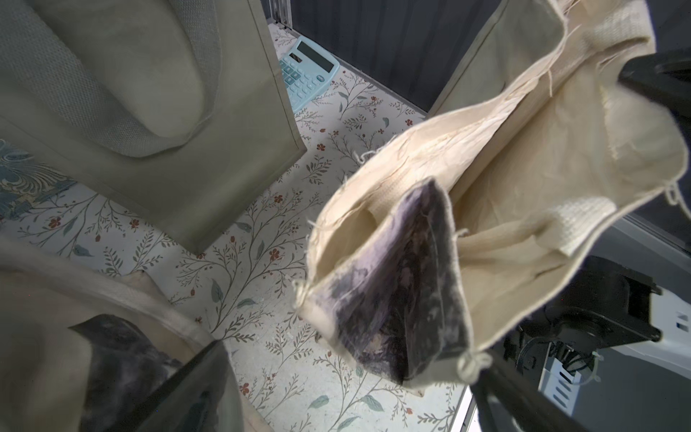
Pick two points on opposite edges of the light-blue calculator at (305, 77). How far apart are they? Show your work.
Real size ~ 11.8 cm
Edge pixels: (282, 58), (323, 92)
Size in the image = sqrt((323 - 282)**2 + (92 - 58)**2) = 53 px
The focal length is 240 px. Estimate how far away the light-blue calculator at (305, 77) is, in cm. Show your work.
Distance = focal length * real size / size in the image = 240 * 11.8 / 53 = 53.4 cm
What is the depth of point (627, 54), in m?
0.156
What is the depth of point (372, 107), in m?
0.521
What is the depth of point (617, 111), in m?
0.154
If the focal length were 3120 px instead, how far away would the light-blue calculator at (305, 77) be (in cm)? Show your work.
Distance = focal length * real size / size in the image = 3120 * 11.8 / 53 = 694.6 cm
